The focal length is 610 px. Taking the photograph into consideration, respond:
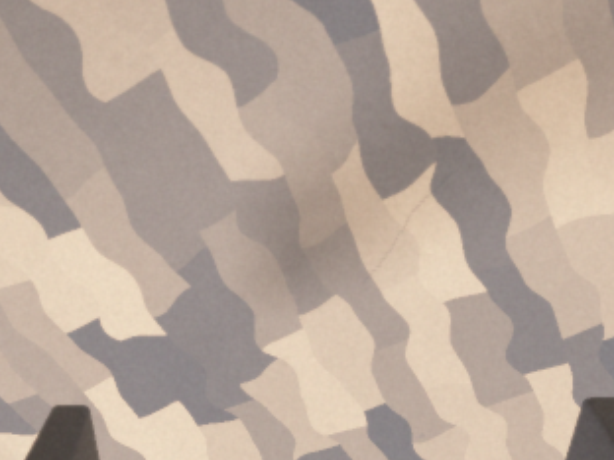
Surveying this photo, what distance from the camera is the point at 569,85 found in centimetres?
10.2

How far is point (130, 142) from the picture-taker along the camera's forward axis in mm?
102

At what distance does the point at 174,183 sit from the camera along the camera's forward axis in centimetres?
10.7

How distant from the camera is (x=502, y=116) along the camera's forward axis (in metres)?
0.104
